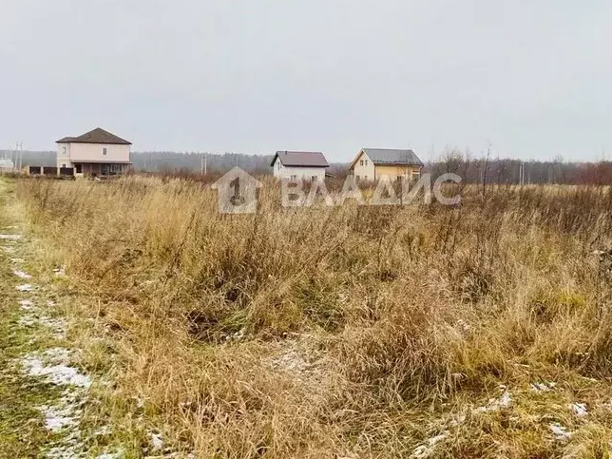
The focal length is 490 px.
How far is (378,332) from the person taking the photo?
3572 millimetres

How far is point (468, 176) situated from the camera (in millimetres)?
10704

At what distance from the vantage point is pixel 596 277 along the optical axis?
5.04 meters

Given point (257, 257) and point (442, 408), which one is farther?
point (257, 257)

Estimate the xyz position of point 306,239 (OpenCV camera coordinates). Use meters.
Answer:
(0.02, 0.13, 6.34)

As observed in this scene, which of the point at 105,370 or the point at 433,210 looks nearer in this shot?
the point at 105,370

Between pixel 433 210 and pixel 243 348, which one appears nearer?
pixel 243 348

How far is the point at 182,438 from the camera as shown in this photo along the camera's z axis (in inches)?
102

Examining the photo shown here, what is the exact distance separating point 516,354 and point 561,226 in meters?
5.64

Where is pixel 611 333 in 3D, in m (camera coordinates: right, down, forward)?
(2.27, 0.77, 3.54)

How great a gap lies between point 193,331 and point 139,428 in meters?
1.74

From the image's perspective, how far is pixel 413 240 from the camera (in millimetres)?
7031

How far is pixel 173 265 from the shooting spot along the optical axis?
5906mm

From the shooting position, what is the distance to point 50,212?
11287 mm

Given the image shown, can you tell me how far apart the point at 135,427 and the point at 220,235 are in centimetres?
336

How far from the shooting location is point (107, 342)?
3.90 m

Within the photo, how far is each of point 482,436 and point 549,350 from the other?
1258 mm

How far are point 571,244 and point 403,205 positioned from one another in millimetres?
3497

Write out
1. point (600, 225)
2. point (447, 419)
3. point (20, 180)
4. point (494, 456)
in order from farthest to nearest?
point (20, 180)
point (600, 225)
point (447, 419)
point (494, 456)

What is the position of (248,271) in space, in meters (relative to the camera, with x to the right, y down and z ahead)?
(-0.60, 0.44, 5.30)

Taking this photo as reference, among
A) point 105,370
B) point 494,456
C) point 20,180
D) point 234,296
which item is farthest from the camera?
point 20,180

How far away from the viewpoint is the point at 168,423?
8.82 ft

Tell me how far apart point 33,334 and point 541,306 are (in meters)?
4.29
